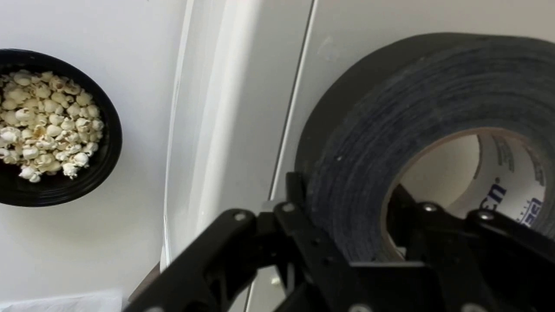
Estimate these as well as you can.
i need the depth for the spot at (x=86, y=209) Roughly 18.3 inches from the viewpoint.
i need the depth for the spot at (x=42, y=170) Roughly 15.7 inches from the viewpoint.
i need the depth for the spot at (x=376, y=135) Roughly 5.2 inches from the viewpoint.
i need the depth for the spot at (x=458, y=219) Roughly 5.0 inches from the viewpoint.
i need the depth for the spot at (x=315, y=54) Roughly 6.5 inches from the viewpoint.
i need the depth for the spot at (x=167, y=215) Roughly 19.7 inches from the viewpoint.
